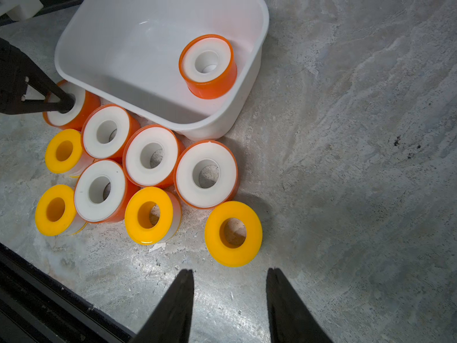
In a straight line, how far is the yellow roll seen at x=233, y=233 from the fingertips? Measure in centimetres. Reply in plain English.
11.5 cm.
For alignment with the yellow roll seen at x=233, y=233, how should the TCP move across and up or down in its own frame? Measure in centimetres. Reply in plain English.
It's 0.8 cm right and 6.4 cm down.
